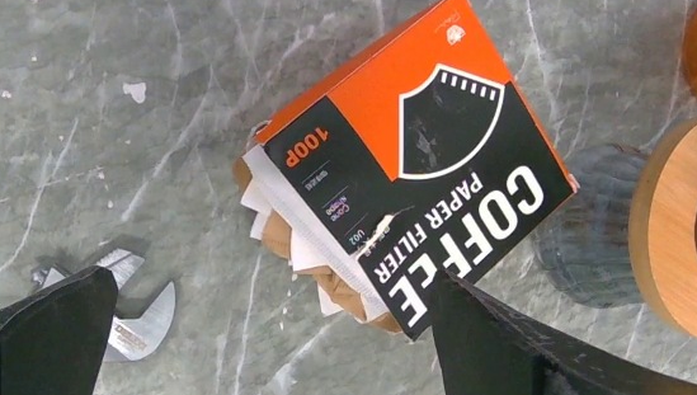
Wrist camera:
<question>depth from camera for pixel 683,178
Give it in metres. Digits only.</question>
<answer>0.284</answer>
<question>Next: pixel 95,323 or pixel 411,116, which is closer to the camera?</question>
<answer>pixel 95,323</answer>
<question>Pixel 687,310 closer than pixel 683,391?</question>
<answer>no</answer>
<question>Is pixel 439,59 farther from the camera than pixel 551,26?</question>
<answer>no</answer>
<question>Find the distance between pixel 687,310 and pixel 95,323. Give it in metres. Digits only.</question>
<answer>0.279</answer>
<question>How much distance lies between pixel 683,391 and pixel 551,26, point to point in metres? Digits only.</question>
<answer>0.353</answer>
